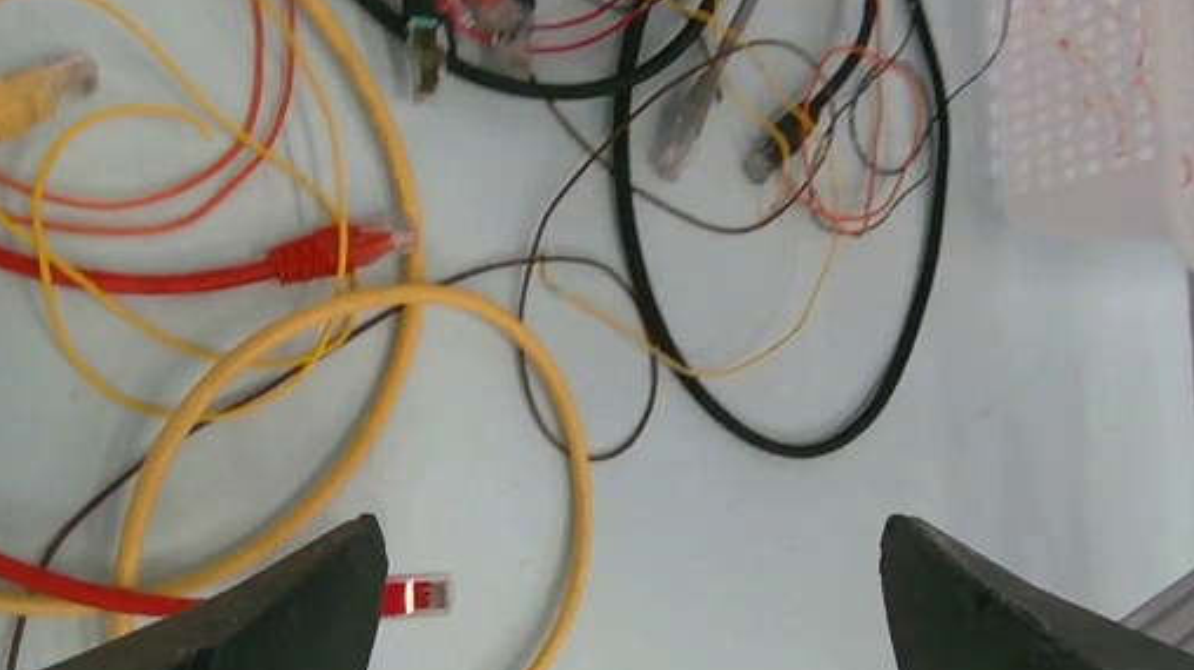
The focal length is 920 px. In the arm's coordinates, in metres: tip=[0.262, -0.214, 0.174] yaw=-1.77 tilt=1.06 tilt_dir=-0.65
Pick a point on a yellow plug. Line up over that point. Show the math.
Yellow plug: at (3, 106)
Spot straight below the gripper: (312, 499)
Gap right in the image ~ -0.079 m
Gap up in the image ~ 0.097 m
Image right, in the arm's axes = (cos(yaw), sin(yaw)) = (cos(-1.77), sin(-1.77)) = (-0.198, -0.980)
Image up, in the arm's axes = (-sin(yaw), cos(yaw)) = (0.980, -0.198)
Move = gap right * image right + gap up * image up = -0.079 * (-0.198, -0.980) + 0.097 * (0.980, -0.198) = (0.111, 0.058) m
Target = tip + move = (0.262, -0.214) + (0.111, 0.058) = (0.373, -0.156) m
Distance to move = sqrt(0.111**2 + 0.058**2) = 0.125 m
Lined up to begin with (within 0.02 m)? 0.125 >= 0.02, so no
